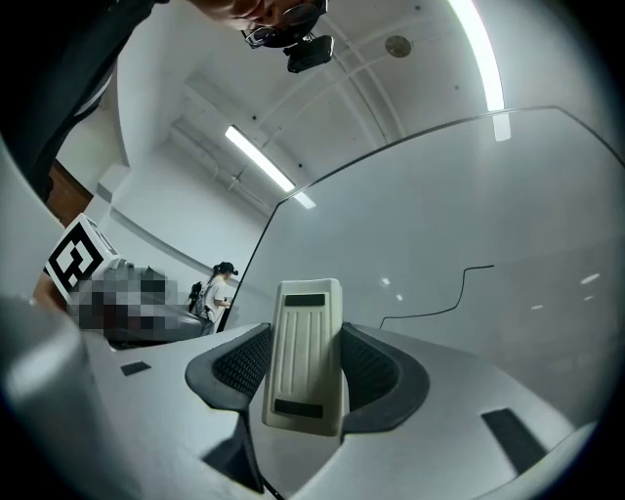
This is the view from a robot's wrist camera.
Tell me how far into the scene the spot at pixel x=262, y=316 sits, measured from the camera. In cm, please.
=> 36.6 cm
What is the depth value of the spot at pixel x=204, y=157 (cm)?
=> 218.3 cm
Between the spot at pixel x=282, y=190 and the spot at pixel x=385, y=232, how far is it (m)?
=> 2.842 m
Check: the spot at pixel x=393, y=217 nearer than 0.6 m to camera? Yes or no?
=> Yes
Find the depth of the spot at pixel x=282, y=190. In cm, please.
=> 276.3 cm
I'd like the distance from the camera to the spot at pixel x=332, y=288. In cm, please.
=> 10.8 cm
